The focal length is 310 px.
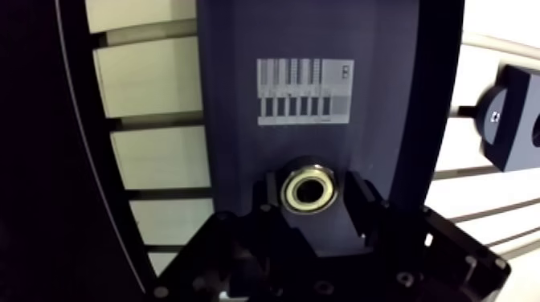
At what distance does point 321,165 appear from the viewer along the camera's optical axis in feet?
0.559

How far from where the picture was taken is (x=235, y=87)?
15.2cm

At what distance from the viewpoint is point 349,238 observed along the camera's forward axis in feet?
0.685

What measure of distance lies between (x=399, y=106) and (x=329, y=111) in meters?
0.043

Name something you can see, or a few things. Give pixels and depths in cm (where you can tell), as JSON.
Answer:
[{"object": "dark navy rectangular tray", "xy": [240, 96], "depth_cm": 15.4}, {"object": "small steel ring bearing", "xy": [309, 192]}, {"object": "white paper label", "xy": [305, 91], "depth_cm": 15.5}]

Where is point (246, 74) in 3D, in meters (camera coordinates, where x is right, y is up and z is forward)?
(-0.006, 0.039, 0.149)

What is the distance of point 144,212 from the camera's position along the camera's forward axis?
19.6cm

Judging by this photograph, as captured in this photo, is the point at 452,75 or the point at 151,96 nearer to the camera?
the point at 452,75

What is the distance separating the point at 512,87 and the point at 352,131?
0.124 metres

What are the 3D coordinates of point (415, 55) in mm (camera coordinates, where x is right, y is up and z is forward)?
(86, 54, 147)

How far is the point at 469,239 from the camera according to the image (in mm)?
103

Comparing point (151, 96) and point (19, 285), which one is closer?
point (151, 96)

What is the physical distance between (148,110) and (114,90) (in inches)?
0.90

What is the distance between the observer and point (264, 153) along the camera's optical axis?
0.171 meters

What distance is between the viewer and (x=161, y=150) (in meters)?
0.175

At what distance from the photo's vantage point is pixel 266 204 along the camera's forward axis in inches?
5.55

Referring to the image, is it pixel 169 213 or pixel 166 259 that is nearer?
pixel 169 213

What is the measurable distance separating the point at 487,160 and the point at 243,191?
0.191 m
